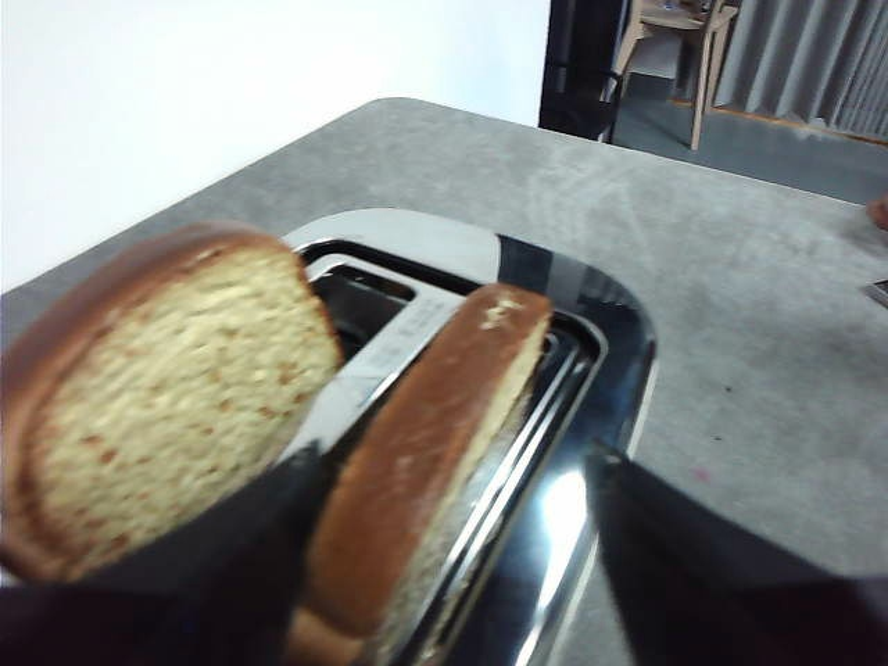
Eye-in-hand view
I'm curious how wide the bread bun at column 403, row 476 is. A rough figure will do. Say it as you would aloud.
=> Two centimetres
